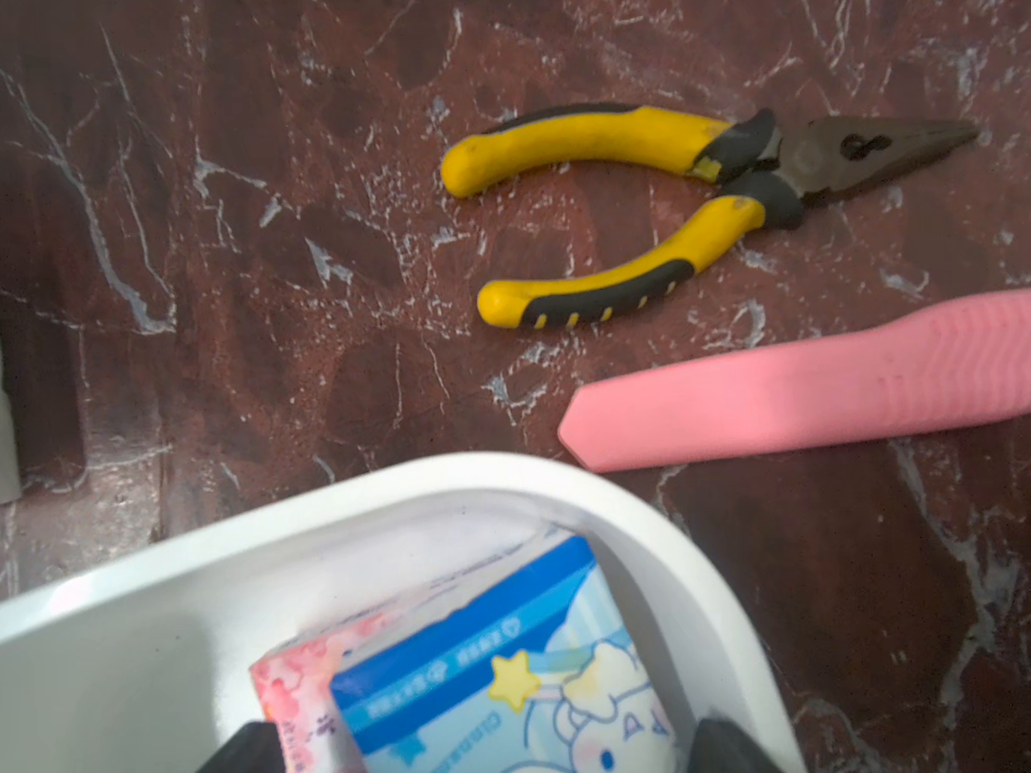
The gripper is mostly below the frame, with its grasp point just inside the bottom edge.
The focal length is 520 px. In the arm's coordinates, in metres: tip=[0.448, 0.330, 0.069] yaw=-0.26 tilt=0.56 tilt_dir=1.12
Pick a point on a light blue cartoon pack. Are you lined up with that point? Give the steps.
Light blue cartoon pack: at (505, 717)
Going straight down, the gripper lands at: (488, 749)
Error right in the image ≈ 0.002 m
Error up in the image ≈ 0.008 m
Image right, in the arm's axes = (cos(yaw), sin(yaw)) = (cos(-0.26), sin(-0.26)) = (0.966, -0.257)
Image up, in the arm's axes = (-sin(yaw), cos(yaw)) = (0.257, 0.966)
Move = error right × image right + error up × image up = 0.002 × (0.966, -0.257) + 0.008 × (0.257, 0.966) = (0.004, 0.007) m
Goal = tip + move = (0.448, 0.330) + (0.004, 0.007) = (0.452, 0.337) m
Distance to move = √(0.004² + 0.007²) = 0.008 m
Lined up (within 0.02 m)? 0.008 < 0.02, so yes
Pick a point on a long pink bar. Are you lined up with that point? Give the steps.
Long pink bar: at (960, 365)
Going straight down, the gripper lands at: (488, 749)
Error right in the image ≈ 0.135 m
Error up in the image ≈ 0.078 m
Image right, in the arm's axes = (cos(yaw), sin(yaw)) = (cos(-0.26), sin(-0.26)) = (0.966, -0.257)
Image up, in the arm's axes = (-sin(yaw), cos(yaw)) = (0.257, 0.966)
Move = error right × image right + error up × image up = 0.135 × (0.966, -0.257) + 0.078 × (0.257, 0.966) = (0.150, 0.041) m
Goal = tip + move = (0.448, 0.330) + (0.150, 0.041) = (0.598, 0.371) m
Distance to move = √(0.150² + 0.041²) = 0.156 m
Lined up (within 0.02 m)? 0.156 ≥ 0.02, so no
